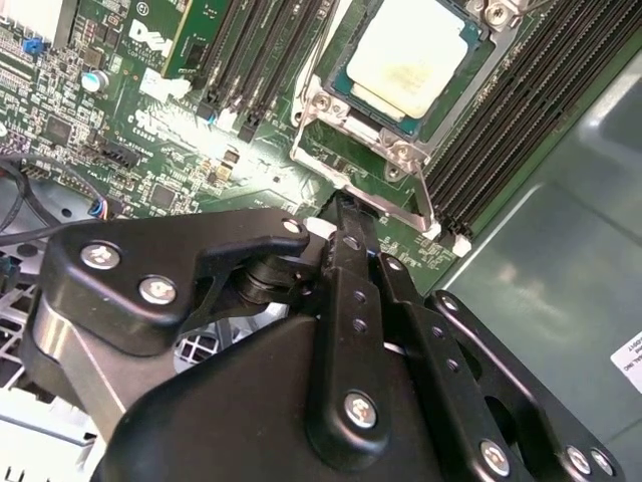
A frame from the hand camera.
**Which one is more in the foreground, pixel 223,231 or pixel 178,151?**
pixel 223,231

**From the camera, how far is the cpu (inches)? (Use "N/A" if it's out of view.)**
6.8

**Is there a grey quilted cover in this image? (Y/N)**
N

